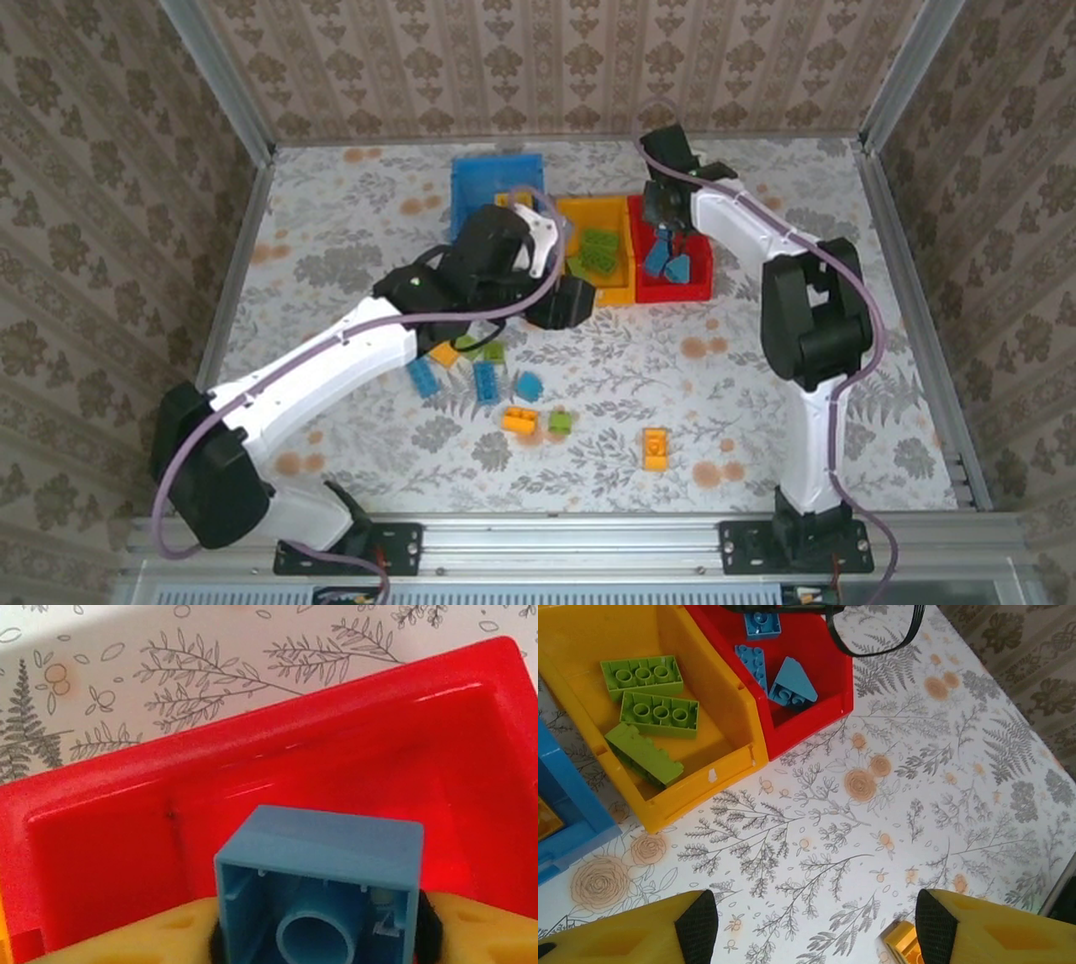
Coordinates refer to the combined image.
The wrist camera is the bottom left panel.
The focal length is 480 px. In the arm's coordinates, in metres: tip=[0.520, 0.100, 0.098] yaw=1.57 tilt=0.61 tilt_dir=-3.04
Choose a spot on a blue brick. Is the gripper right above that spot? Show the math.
Blue brick: at (318, 871)
Spot straight below the gripper: (326, 917)
Error right in the picture ≈ 0.000 m
Error up in the picture ≈ 0.011 m
Picture right, in the arm's axes = (cos(yaw), sin(yaw)) = (cos(1.57), sin(1.57)) = (0.001, 1.000)
Picture up, in the arm's axes = (-sin(yaw), cos(yaw)) = (-1.000, 0.001)
Move = error right · picture right + error up · picture up = 0.000 · (0.001, 1.000) + 0.011 · (-1.000, 0.001) = (-0.011, 0.000) m
Goal = tip + move = (0.520, 0.100) + (-0.011, 0.000) = (0.509, 0.100) m
Distance to move = √((-0.011)² + 0.000²) = 0.011 m
Lined up (within 0.02 m)? 0.011 < 0.02, so yes
